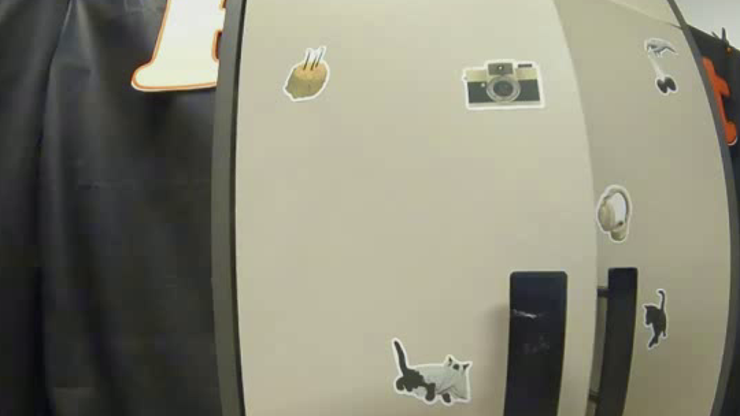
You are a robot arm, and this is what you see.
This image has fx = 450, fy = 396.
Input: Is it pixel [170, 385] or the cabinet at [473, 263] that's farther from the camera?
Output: Pixel [170, 385] is deeper.
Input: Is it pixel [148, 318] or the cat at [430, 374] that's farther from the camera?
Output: Pixel [148, 318] is deeper.
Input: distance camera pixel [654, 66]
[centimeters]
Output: Its depth is about 32.3 cm.
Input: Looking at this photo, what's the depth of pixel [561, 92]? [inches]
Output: About 9.9 in.
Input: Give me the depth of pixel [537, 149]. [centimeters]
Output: It's about 25.4 cm away.
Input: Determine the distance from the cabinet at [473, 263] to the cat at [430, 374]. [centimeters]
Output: I'd say 8.4 cm.
